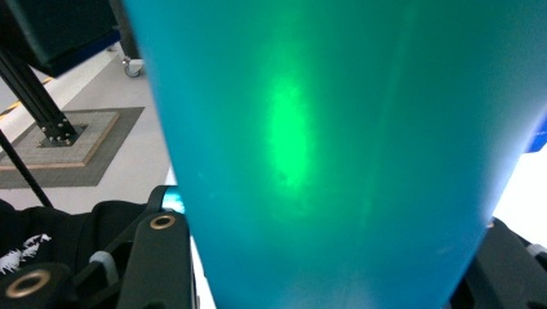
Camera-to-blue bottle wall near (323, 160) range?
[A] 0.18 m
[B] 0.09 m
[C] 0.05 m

[C]

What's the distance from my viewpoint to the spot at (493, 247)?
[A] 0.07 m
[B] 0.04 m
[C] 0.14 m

[A]

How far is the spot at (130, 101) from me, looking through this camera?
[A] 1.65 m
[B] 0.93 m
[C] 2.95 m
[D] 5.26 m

[A]

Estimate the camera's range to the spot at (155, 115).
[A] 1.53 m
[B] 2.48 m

[A]

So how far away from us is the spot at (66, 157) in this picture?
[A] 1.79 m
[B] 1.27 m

[B]

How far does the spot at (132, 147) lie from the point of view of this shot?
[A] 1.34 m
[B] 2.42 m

[A]

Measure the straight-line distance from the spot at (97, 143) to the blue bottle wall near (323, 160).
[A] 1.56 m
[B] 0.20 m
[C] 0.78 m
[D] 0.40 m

[A]

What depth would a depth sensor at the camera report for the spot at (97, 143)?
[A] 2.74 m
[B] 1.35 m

[B]

